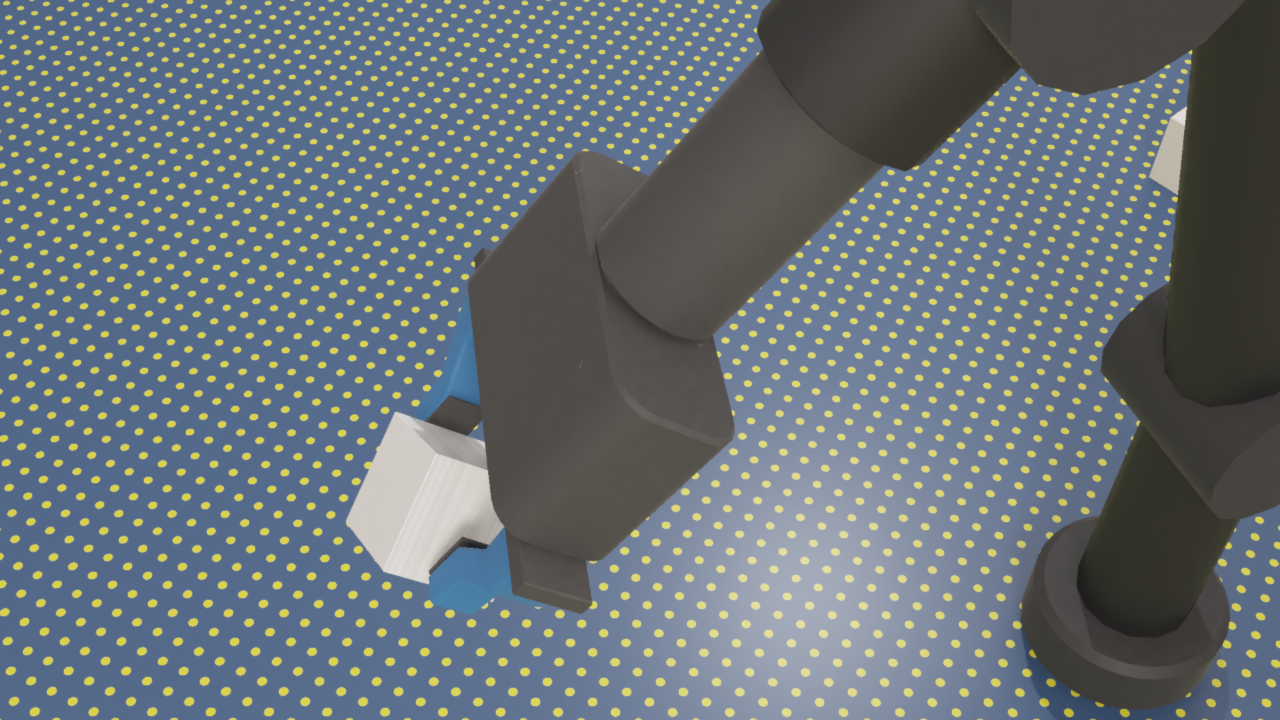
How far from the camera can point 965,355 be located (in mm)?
871

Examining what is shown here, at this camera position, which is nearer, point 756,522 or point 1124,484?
point 1124,484

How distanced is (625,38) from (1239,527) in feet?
1.634

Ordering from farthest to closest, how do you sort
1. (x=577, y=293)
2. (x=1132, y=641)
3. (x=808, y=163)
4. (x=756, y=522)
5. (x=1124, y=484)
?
1. (x=756, y=522)
2. (x=1132, y=641)
3. (x=1124, y=484)
4. (x=577, y=293)
5. (x=808, y=163)

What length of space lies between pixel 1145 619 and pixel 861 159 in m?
0.409

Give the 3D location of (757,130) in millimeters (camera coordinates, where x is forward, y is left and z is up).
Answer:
(370, -27, 54)

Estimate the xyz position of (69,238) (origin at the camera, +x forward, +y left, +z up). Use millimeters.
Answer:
(907, 327, 70)

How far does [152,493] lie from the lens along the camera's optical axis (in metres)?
0.790

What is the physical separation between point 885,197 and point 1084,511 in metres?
0.244

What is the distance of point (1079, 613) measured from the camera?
28.37 inches

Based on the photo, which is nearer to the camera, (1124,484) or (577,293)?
(577,293)

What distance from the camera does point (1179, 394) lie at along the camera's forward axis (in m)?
0.604

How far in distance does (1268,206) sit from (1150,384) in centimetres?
13.2

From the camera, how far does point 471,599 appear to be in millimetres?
445

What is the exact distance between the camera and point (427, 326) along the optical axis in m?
0.871

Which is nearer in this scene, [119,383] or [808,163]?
[808,163]

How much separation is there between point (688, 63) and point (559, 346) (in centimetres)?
65.6

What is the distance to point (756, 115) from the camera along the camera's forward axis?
37.0cm

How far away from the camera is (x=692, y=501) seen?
79.8 cm

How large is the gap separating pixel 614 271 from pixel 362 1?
724mm

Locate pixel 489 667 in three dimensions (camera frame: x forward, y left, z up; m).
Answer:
(0.731, 0.069, -0.142)

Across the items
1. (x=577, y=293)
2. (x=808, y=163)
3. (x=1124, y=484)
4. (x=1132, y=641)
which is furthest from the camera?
(x=1132, y=641)

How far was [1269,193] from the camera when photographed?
493mm
